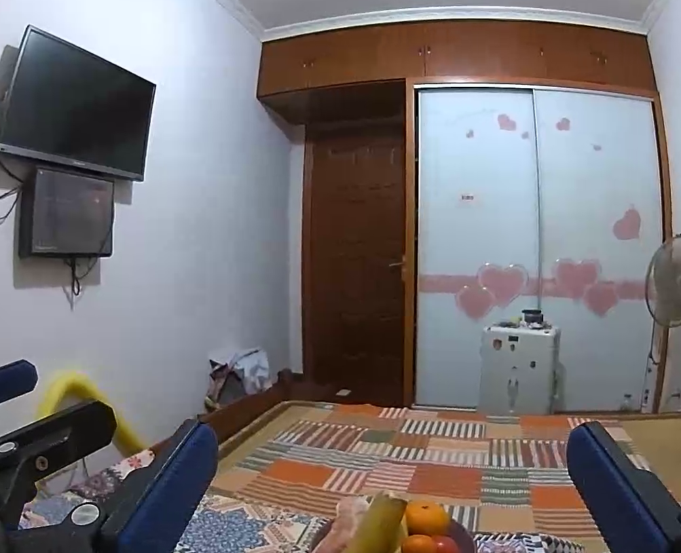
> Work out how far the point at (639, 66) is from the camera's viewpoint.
1.862 m.
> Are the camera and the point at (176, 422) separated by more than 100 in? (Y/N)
N.
